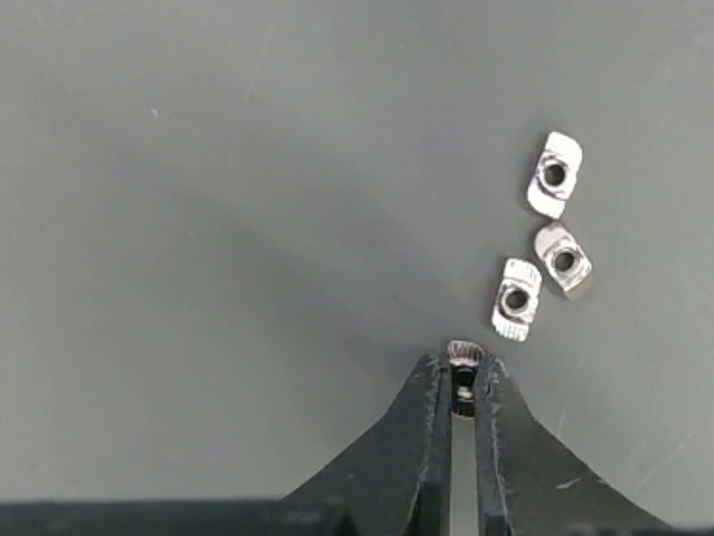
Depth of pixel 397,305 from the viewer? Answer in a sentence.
Pixel 397,305 lies at roughly 5.9 inches from the camera.
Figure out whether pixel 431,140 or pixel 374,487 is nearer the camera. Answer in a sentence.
In this photo, of pixel 374,487 and pixel 431,140, the one closer to the camera is pixel 374,487.
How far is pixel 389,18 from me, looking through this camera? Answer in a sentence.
The camera sees pixel 389,18 at a depth of 5.7 inches.
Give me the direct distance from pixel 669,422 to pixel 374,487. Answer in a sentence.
In the real scene, pixel 669,422 and pixel 374,487 are separated by 3.4 inches, point to point.
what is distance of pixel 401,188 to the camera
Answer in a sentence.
From where the picture was taken, pixel 401,188 is about 5.8 inches away.
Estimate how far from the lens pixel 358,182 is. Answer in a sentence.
The camera sees pixel 358,182 at a depth of 5.9 inches.
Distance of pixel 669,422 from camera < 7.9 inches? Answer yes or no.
Yes.
